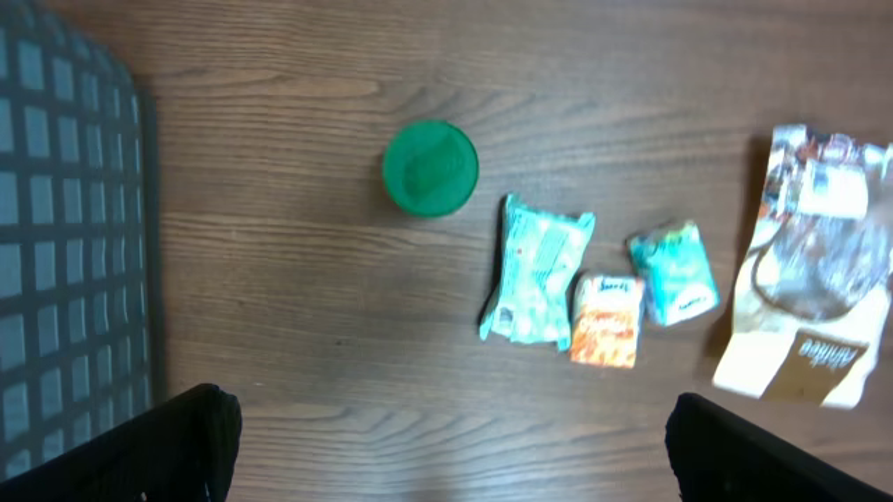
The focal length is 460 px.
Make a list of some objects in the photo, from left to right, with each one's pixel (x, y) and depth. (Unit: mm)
1. gray plastic basket: [74, 333]; 269 mm
2. green round lid: [430, 169]; 301 mm
3. teal plastic wrapper: [542, 251]; 365 mm
4. orange and white packet: [607, 311]; 371 mm
5. teal plastic wrapper: [673, 262]; 365 mm

